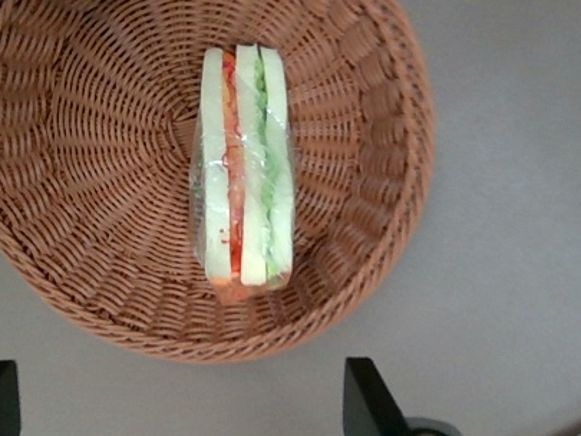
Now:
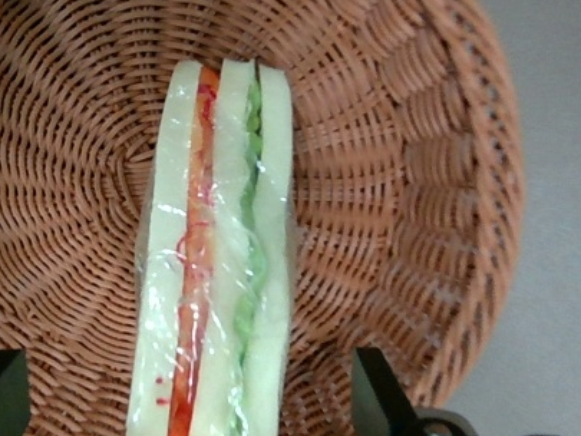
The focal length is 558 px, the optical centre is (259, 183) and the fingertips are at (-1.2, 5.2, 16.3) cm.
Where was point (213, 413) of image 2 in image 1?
[254, 248]
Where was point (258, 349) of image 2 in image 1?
[277, 209]
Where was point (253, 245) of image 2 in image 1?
[267, 155]
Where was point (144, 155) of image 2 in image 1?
[185, 115]
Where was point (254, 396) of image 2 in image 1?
[277, 236]
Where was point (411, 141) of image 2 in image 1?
[364, 91]
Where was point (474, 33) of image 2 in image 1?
[393, 16]
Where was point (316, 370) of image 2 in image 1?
[314, 257]
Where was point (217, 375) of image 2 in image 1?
[254, 227]
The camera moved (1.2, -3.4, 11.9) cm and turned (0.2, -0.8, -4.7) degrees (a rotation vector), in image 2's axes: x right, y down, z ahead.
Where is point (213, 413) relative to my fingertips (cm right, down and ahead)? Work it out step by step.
Match in image 1: (254, 248)
Lens distortion: small
Corrected for the turn = (254, 248) rotated by (-0.2, 0.8, 4.7) degrees = (256, 250)
Shift in y = 250 − 413 = -163 px
Pixels from centre = 250 − 183 = 67 px
Depth = (focal length × move down − pixels from centre × move ahead) ÷ shift = (558 × (-3.4) − 67 × 11.9) ÷ (-163) = (-1897.2 − 797.3) ÷ (-163) = -2694.5 ÷ (-163) = 16.5 cm
Right of the camera = (x − centre x) × depth ÷ focal length = (213 − 259) × 16.5 ÷ 558 = -1.4 cm
Down from the camera = (y − centre y) × depth ÷ focal length = (413 − 183) × 16.5 ÷ 558 = 6.8 cm
Offset = (right, down, depth) − fingertips = (-1.4, 6.8, 16.5) − (-1.2, 5.2, 16.3) = (-0.2, 1.6, 0.2) cm
Between the fingers? maybe
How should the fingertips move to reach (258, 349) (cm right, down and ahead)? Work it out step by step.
Match in image 1: (277, 209)
Lens distortion: small
Corrected for the turn = (277, 209) rotated by (-0.2, 0.8, 4.7) degrees = (283, 213)
Shift in y = 213 − 349 = -136 px
Pixels from centre = 213 − 183 = 30 px
Depth = (focal length × move down − pixels from centre × move ahead) ÷ shift = (558 × (-3.4) − 30 × 11.9) ÷ (-136) = (-1897.2 − 357) ÷ (-136) = -2254.2 ÷ (-136) = 16.6 cm
Right of the camera = (x − centre x) × depth ÷ focal length = (258 − 259) × 16.6 ÷ 558 = 0.0 cm
Down from the camera = (y − centre y) × depth ÷ focal length = (349 − 183) × 16.6 ÷ 558 = 4.9 cm
Offset = (right, down, depth) − fingertips = (0.0, 4.9, 16.6) − (-1.2, 5.2, 16.3) = (1.2, -0.3, 0.3) cm
Between the fingers? yes
